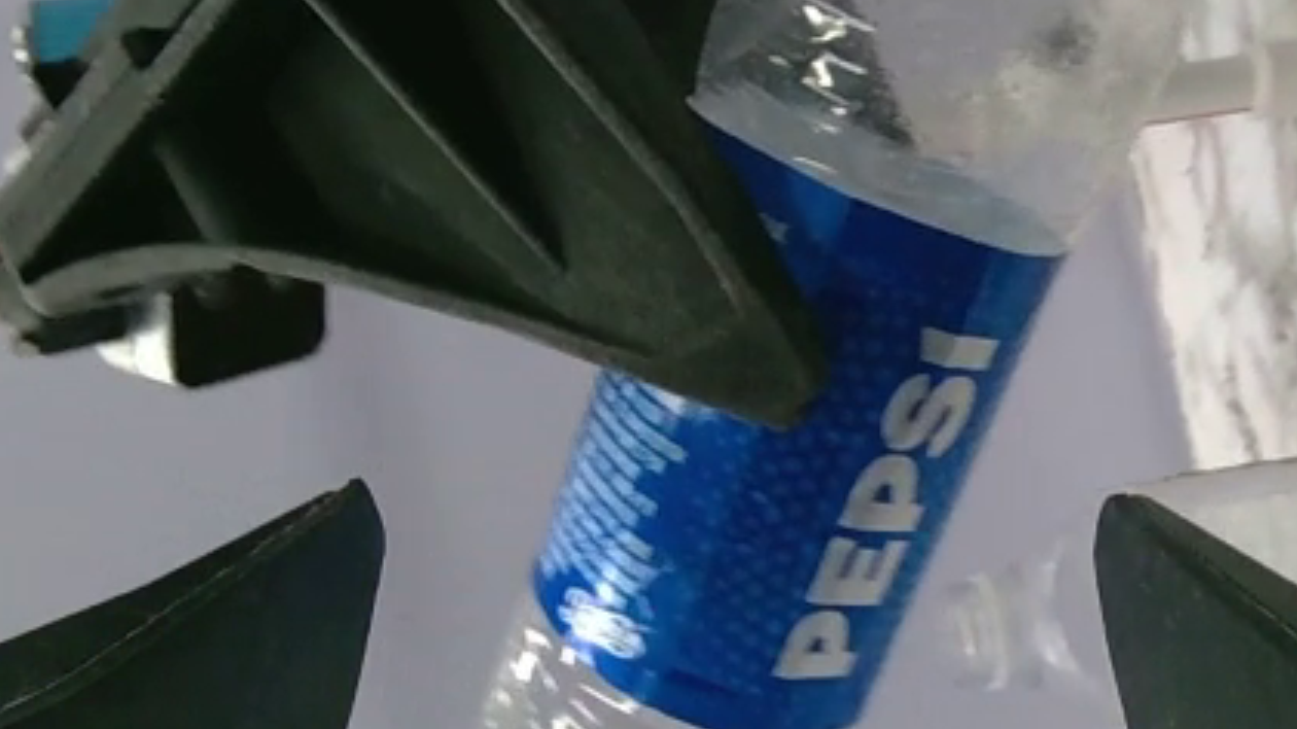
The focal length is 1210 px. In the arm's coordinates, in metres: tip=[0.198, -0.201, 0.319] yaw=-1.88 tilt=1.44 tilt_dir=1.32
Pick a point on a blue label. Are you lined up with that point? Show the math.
Blue label: pixel (730, 566)
Where the gripper would land if lowered vertically: (783, 521)
Offset right in the picture ≈ 0.001 m
Offset up in the picture ≈ -0.009 m
Picture right, in the arm's axes = (cos(yaw), sin(yaw)) = (cos(-1.88), sin(-1.88)) = (-0.304, -0.953)
Picture up, in the arm's axes = (-sin(yaw), cos(yaw)) = (0.953, -0.304)
Move = offset right * picture right + offset up * picture up = 0.001 * (-0.304, -0.953) + (-0.009) * (0.953, -0.304) = (-0.009, 0.002) m
Goal = tip + move = (0.198, -0.201) + (-0.009, 0.002) = (0.189, -0.199) m
Distance to move = sqrt((-0.009)^2 + 0.002^2) = 0.009 m
Lined up (within 0.02 m)? 0.009 < 0.02, so yes
